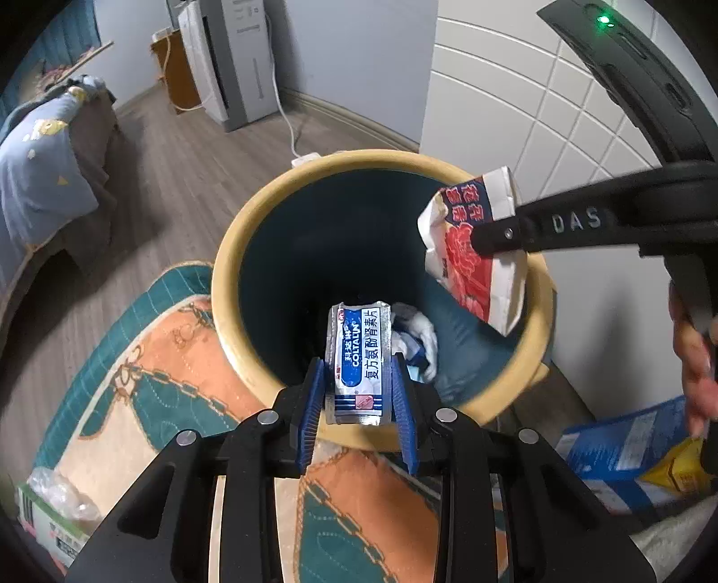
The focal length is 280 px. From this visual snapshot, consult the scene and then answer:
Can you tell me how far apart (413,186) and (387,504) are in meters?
0.277

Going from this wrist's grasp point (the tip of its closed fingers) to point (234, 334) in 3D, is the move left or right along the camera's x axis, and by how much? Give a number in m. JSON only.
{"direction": "left", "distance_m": 0.078}

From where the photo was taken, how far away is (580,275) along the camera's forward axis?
0.283 metres

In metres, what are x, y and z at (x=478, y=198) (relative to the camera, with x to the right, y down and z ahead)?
(0.072, -0.059, 0.149)

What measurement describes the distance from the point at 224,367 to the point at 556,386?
510 millimetres

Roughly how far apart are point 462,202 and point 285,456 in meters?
0.165

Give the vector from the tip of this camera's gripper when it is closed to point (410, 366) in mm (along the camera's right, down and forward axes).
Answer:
(67, 58, 222)

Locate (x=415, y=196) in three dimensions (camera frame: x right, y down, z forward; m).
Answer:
(0.059, -0.106, 0.275)

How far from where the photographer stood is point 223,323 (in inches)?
6.40

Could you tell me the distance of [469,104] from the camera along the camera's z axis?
28.0 centimetres

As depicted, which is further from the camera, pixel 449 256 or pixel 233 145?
pixel 233 145

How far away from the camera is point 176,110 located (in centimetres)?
100.9

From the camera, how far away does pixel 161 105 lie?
1.222 m

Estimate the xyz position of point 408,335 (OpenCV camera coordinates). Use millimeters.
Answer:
(71, 57, 396)

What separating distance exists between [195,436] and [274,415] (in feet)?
0.086

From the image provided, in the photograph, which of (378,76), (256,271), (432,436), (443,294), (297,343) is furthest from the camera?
(378,76)

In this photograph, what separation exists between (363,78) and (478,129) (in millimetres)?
455

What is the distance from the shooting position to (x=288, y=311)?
0.303 metres

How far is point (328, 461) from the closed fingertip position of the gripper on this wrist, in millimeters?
70

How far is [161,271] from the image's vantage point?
51.2cm

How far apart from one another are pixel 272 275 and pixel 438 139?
326 mm

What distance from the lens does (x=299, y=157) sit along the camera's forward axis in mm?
687

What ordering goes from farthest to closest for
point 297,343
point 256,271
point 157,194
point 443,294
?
point 157,194 > point 443,294 > point 297,343 > point 256,271

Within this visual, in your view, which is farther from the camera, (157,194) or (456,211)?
(157,194)

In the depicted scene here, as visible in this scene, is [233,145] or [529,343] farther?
[233,145]

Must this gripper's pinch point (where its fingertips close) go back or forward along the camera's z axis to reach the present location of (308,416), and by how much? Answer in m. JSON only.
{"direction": "back", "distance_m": 0.049}

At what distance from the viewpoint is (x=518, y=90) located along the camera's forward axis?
21.2 centimetres
